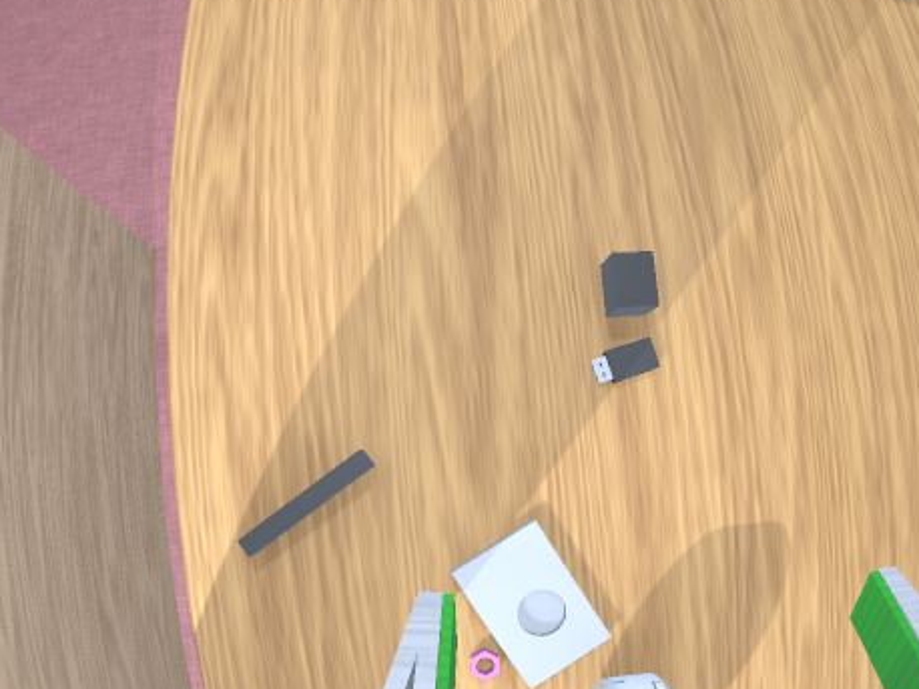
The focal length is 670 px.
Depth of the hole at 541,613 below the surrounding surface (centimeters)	0.6
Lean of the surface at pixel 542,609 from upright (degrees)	90
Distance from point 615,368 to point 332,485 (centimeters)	17.3
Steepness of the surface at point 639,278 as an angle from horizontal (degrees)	0
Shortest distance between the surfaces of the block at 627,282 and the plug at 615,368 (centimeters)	1.4
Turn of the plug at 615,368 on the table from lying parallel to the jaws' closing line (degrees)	19
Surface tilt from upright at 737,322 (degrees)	90
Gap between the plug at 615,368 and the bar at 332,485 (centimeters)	13.7
